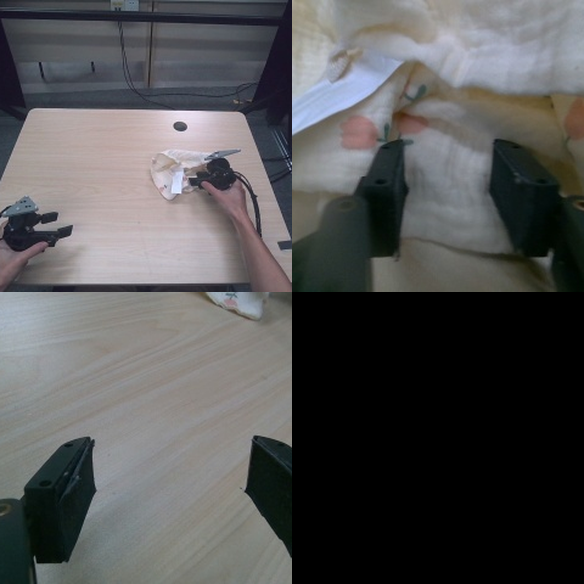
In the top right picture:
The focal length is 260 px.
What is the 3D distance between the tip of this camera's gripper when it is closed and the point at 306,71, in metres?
0.104

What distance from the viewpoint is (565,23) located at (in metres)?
0.073

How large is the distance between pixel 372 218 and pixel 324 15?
0.511ft

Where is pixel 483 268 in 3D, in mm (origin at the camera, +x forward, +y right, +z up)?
(98, 17, -45)

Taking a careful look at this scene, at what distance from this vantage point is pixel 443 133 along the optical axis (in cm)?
10.6

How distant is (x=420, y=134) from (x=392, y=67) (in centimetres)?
2.9

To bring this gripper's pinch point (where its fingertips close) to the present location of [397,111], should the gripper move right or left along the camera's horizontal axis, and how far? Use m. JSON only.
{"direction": "left", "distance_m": 0.021}

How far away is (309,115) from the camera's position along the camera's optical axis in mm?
87

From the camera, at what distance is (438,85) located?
0.352 feet

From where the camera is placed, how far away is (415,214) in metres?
0.109

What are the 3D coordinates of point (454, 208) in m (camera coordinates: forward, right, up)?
(0.109, 0.007, -0.026)

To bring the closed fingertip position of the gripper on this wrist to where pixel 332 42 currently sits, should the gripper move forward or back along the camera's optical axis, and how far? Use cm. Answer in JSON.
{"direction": "forward", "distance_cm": 4.6}

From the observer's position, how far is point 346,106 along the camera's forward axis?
0.092 m

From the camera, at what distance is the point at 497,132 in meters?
0.099

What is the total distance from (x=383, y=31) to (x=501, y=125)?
60 millimetres

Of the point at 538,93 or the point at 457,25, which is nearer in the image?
the point at 538,93

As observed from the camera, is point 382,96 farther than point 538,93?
Yes

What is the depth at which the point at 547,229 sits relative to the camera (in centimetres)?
7.1

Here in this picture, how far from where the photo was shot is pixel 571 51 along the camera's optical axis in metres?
0.071

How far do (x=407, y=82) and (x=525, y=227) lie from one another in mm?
70

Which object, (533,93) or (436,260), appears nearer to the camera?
(533,93)

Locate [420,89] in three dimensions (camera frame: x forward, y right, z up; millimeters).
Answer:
(109, -7, 23)

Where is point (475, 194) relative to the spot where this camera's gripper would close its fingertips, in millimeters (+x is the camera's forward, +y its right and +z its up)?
(-4, 12, -11)

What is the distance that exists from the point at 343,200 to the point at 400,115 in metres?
0.059
